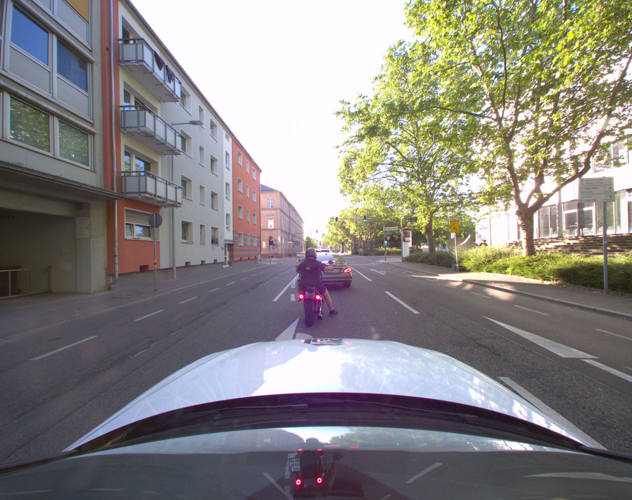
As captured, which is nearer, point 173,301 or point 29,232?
point 173,301

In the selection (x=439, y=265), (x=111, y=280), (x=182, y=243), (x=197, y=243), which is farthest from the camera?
(x=439, y=265)

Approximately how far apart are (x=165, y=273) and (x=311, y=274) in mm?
11518

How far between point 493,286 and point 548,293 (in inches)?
72.7

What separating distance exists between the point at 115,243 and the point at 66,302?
2.70 metres

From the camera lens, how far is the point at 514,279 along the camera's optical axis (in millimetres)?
10296

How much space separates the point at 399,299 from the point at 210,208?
1578 cm

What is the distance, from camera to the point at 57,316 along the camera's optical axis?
6084 mm

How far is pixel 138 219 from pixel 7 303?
5.25m

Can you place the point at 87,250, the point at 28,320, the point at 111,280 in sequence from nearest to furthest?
the point at 28,320
the point at 87,250
the point at 111,280

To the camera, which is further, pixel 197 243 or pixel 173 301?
pixel 197 243

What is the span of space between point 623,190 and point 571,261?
665 inches

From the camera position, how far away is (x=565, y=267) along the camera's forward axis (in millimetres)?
8725

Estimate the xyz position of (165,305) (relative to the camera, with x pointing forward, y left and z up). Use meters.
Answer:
(7.30, 4.79, -1.72)

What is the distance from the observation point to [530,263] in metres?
10.4

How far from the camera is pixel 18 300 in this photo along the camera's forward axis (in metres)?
7.52

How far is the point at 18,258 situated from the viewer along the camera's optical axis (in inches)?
359

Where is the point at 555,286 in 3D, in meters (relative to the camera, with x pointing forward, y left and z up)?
(8.54, -8.50, -1.35)

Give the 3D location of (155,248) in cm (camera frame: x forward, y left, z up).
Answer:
(1199, 835, 0)

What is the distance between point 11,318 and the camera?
579 cm

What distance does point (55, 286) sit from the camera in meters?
9.07

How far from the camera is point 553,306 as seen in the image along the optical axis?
639 cm

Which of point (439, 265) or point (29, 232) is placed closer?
point (29, 232)
